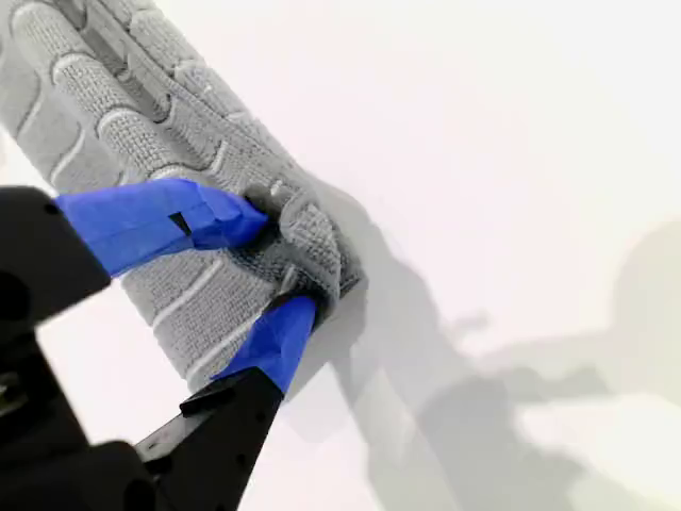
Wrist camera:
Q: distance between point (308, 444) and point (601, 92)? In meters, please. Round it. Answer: Roughly 0.18 meters.
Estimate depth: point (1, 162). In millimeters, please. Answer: Roughly 294 millimeters.
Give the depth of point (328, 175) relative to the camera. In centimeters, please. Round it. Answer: Roughly 17 centimeters.
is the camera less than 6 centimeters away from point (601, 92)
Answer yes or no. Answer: No.
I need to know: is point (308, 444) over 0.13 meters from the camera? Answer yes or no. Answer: Yes.
